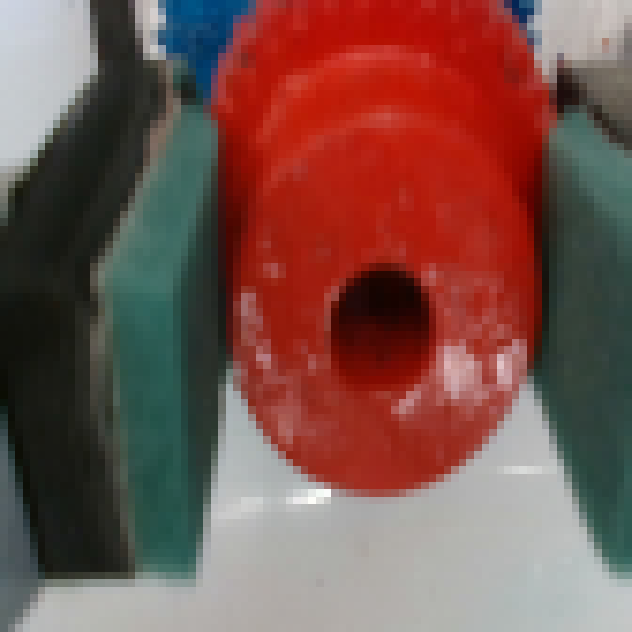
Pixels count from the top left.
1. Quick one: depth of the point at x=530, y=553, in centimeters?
34.8 centimeters
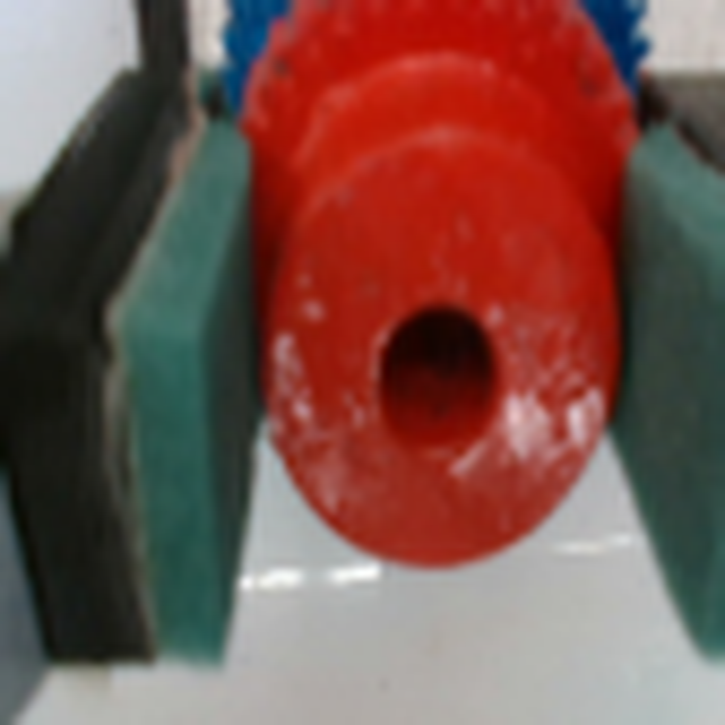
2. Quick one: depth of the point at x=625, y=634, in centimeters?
35.8 centimeters
